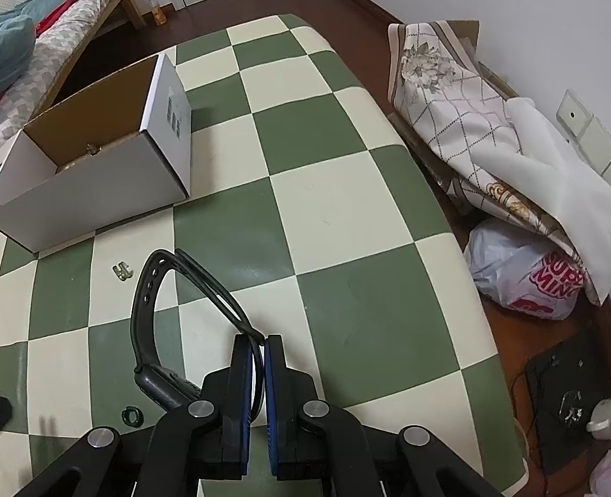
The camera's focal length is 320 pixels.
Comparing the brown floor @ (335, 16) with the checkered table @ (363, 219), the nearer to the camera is the checkered table.
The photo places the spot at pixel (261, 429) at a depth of 15.4 cm.
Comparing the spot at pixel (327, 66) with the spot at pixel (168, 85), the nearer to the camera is the spot at pixel (168, 85).
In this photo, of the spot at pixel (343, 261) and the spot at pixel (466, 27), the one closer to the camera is the spot at pixel (343, 261).
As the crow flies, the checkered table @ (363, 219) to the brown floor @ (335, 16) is 155.7 cm.
